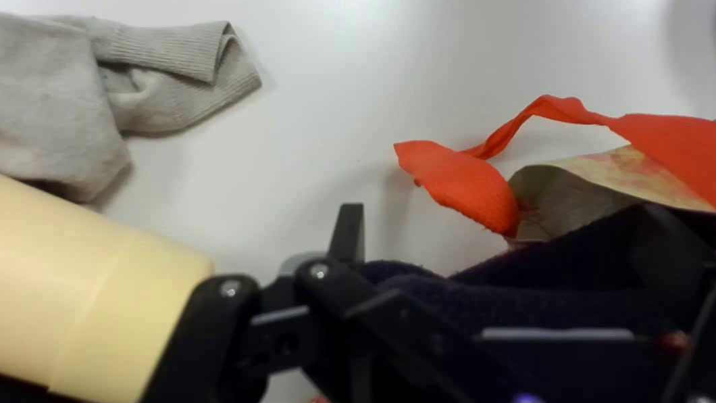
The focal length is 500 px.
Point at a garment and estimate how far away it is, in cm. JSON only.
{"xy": [82, 80], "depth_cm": 30.1}
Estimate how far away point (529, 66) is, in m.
0.382
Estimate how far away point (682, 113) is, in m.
0.399
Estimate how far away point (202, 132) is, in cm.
35.0
